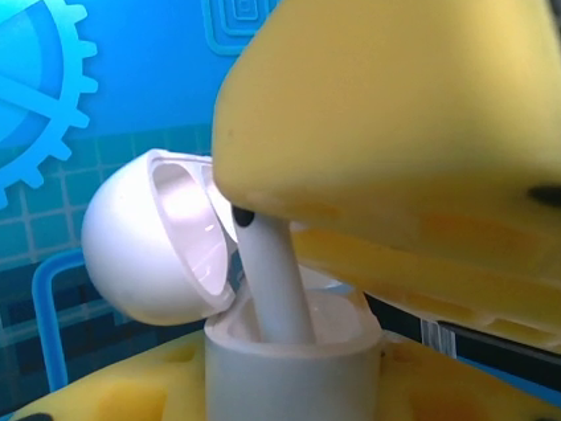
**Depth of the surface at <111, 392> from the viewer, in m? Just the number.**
0.07

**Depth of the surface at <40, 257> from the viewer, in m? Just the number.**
0.50

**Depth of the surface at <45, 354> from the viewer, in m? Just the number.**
0.51

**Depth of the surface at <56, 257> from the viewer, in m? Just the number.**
0.50

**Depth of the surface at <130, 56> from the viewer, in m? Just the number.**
0.53

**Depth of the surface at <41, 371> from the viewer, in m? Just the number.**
0.51

